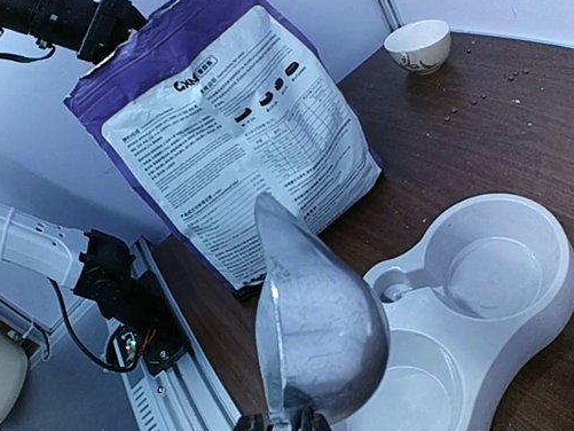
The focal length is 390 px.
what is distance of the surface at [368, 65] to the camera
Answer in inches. 28.5 inches
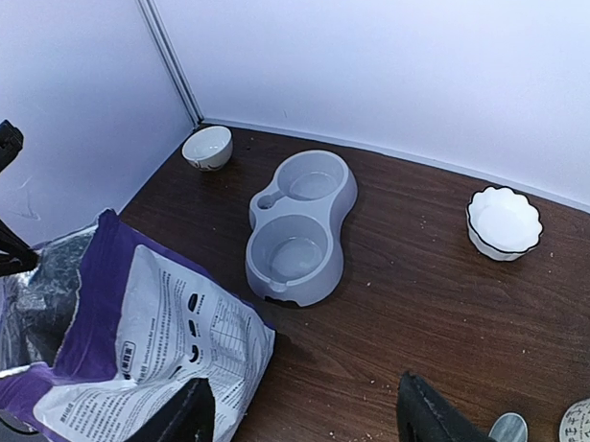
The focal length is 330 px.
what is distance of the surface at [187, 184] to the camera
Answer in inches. 28.1 inches
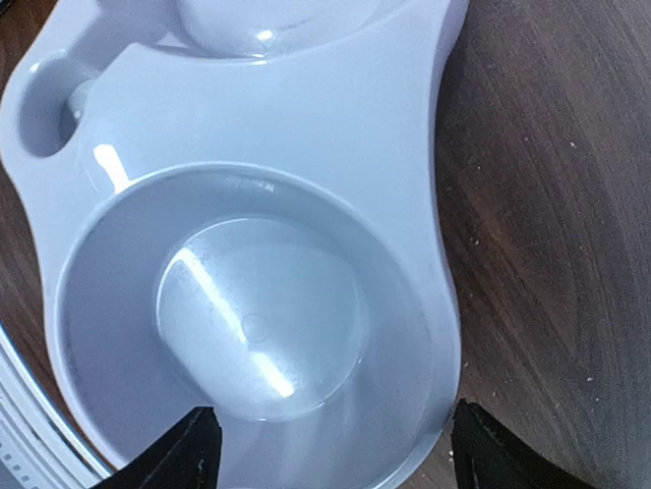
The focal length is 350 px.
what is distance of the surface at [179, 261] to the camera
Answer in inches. 5.2 inches
